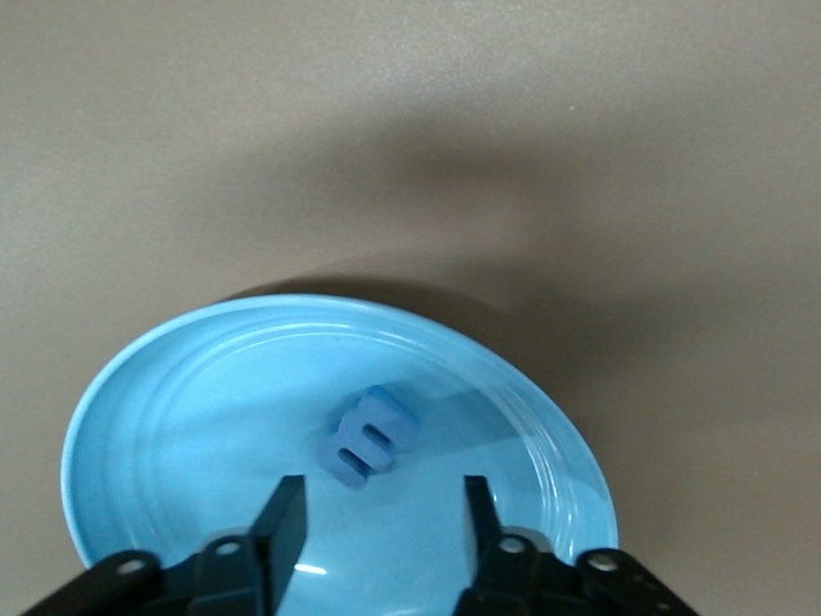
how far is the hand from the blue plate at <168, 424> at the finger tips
about 83 millimetres

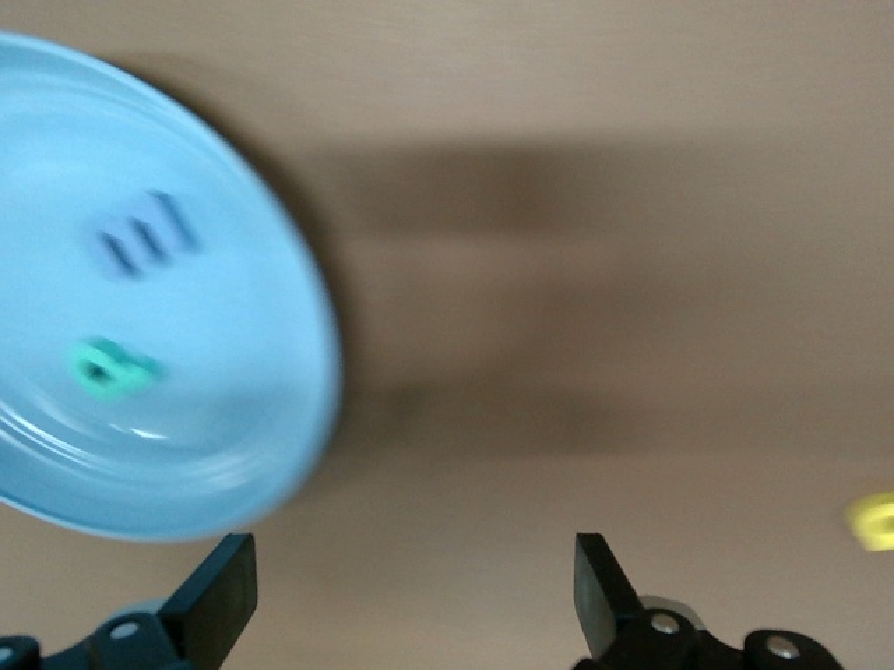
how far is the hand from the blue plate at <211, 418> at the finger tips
about 118 millimetres

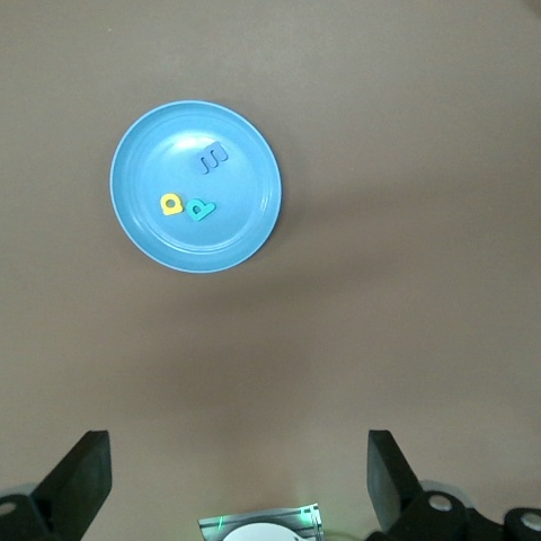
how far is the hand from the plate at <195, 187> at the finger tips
about 399 millimetres

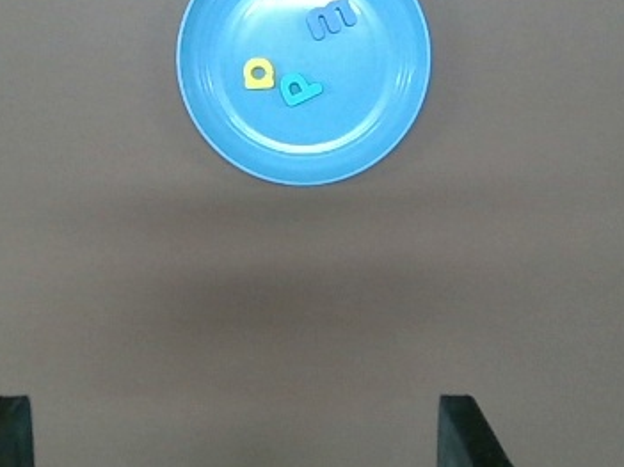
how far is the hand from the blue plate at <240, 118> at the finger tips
about 406 millimetres

